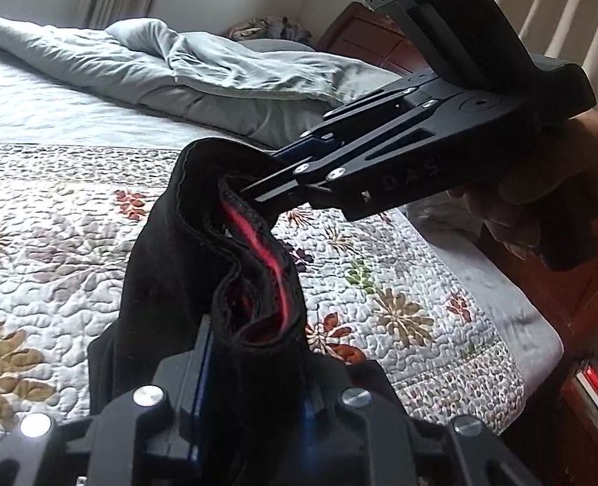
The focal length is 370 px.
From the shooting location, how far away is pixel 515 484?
0.054m

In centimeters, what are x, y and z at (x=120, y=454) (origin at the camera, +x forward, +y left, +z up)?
(5.8, 3.3, -4.2)

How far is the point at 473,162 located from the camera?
117mm

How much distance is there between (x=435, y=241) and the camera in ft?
3.102

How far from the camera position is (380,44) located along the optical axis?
5.128 ft

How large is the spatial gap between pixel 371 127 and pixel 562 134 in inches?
3.97

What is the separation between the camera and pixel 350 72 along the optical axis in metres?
1.169

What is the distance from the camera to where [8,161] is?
1.706 feet

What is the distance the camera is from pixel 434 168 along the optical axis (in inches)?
4.75

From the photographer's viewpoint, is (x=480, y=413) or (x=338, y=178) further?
(x=480, y=413)

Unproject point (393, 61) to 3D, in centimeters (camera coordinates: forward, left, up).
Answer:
(150.8, -44.8, 81.2)

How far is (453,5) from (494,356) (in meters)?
0.716

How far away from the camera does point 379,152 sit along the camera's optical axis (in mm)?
129

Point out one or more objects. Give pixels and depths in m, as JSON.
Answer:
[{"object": "black pants", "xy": [189, 265], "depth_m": 0.126}]

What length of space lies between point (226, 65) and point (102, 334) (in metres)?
0.935

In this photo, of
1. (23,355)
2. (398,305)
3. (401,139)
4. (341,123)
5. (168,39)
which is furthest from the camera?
(168,39)

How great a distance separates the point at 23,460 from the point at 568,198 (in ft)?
0.767

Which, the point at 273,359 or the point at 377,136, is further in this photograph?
the point at 377,136
